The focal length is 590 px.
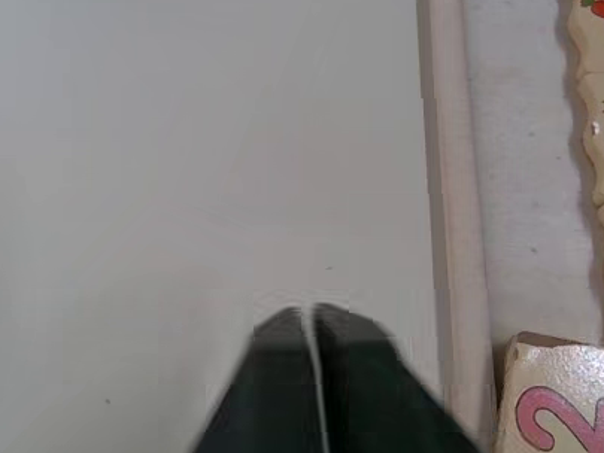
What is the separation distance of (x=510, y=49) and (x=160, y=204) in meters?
0.10

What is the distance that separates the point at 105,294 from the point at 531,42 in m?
0.13

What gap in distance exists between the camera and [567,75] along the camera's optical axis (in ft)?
0.54

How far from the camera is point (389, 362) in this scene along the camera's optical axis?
0.08m

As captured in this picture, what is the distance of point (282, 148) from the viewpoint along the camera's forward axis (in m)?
0.16

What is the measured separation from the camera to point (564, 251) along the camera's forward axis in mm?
147

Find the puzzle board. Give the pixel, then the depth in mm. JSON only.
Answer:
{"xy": [443, 206], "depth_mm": 153}

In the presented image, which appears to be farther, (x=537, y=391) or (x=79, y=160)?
(x=79, y=160)

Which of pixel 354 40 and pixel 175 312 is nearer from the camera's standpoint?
pixel 175 312

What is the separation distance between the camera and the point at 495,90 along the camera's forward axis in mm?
164

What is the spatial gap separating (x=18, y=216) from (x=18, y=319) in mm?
29

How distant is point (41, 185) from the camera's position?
15.8 centimetres

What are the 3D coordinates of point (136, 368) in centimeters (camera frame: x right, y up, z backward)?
(-4.1, -3.5, -13.9)

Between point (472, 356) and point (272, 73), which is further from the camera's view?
point (272, 73)

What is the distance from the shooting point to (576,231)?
0.487ft

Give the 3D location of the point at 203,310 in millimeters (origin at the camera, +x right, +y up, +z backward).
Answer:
(-25, -21, -145)

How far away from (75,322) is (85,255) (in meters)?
0.02

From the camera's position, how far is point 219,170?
158 millimetres
